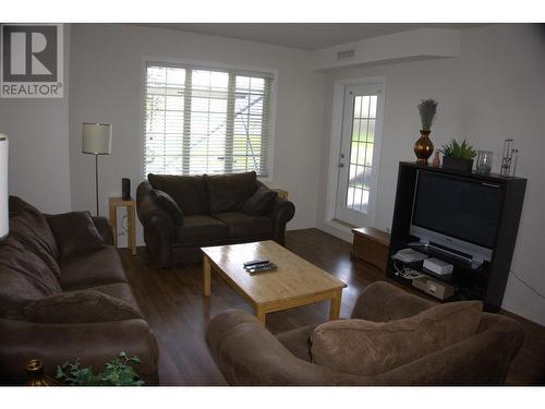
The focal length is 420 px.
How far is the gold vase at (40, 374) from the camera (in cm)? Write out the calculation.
Opposite edges: (27, 384), (60, 384)
Actual size ≈ 10.6 cm
Size in pixels = 60 − 27 = 33 px
Depth = focal length × actual size ÷ size in pixels = 420 × 10.6 ÷ 33 = 134.9 cm
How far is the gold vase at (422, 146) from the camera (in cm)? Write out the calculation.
Opposite edges: (427, 130), (421, 163)
Actual size ≈ 32.2 cm
Size in pixels = √((427 − 421)² + (163 − 130)²) = 34 px
Depth = focal length × actual size ÷ size in pixels = 420 × 32.2 ÷ 34 = 397.8 cm
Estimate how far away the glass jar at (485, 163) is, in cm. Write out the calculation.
Opposite edges: (484, 150), (484, 174)
Actual size ≈ 20.0 cm
Size in pixels = 174 − 150 = 24 px
Depth = focal length × actual size ÷ size in pixels = 420 × 20.0 ÷ 24 = 350.0 cm
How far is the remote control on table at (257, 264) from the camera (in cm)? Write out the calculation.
Opposite edges: (243, 266), (271, 262)
Actual size ≈ 21.6 cm
Size in pixels = √((271 − 243)² + (266 − 262)²) = 28 px
Depth = focal length × actual size ÷ size in pixels = 420 × 21.6 ÷ 28 = 324.0 cm
